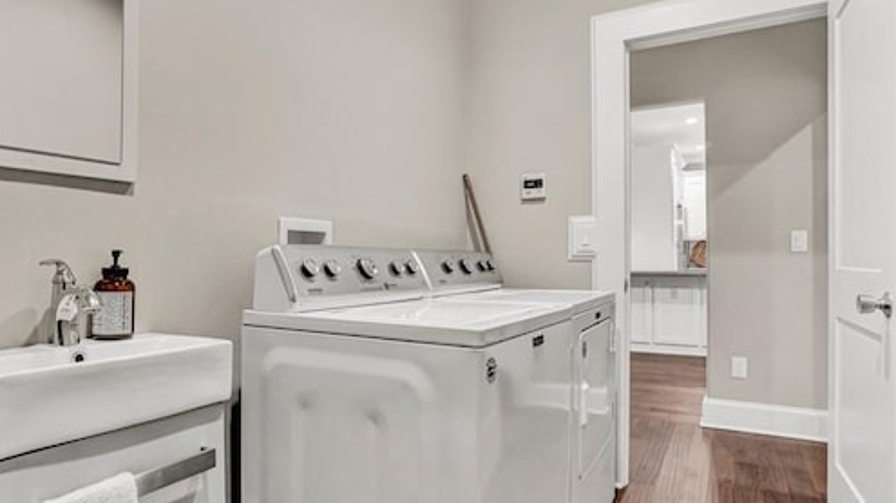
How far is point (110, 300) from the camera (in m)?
1.283
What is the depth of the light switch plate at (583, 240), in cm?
258.2
